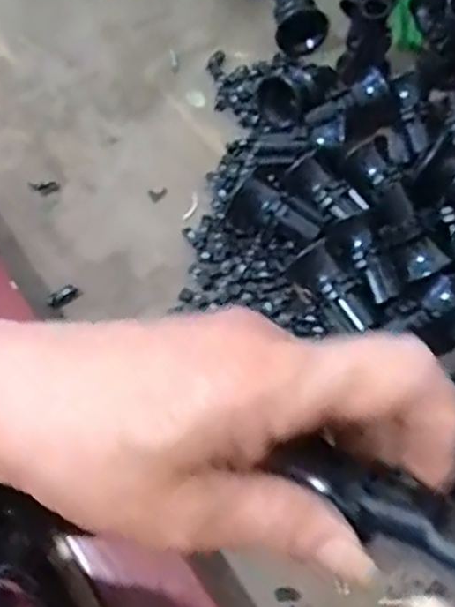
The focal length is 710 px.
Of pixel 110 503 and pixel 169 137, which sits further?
pixel 169 137

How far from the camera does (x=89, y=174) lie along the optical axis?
15.65 inches

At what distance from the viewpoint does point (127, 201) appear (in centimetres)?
38.7

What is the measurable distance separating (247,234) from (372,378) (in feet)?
0.655

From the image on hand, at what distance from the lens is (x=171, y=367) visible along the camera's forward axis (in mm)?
188

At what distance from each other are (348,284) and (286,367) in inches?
6.40

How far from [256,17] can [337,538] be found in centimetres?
35.3

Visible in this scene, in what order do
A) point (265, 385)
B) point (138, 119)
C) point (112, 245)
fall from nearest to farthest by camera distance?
point (265, 385) < point (112, 245) < point (138, 119)

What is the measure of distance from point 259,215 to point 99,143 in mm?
120

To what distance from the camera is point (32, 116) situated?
41.5cm

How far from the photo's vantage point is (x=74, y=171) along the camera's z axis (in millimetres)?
398

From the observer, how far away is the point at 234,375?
0.179 m

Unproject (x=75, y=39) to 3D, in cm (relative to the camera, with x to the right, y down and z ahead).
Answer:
(-9.7, -16.8, 44.1)

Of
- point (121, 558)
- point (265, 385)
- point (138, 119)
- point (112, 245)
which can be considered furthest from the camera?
point (138, 119)

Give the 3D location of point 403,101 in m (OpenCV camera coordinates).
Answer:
(0.093, -0.107, 0.387)

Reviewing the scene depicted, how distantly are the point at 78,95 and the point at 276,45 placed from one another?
0.405ft

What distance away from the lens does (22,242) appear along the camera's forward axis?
371 mm

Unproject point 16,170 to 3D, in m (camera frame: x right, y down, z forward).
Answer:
(-0.120, -0.075, 0.391)

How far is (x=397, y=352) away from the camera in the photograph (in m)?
0.184

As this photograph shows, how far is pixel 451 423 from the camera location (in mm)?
191

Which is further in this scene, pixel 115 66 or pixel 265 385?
pixel 115 66

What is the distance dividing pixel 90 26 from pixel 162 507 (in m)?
0.357

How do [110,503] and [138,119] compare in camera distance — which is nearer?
[110,503]
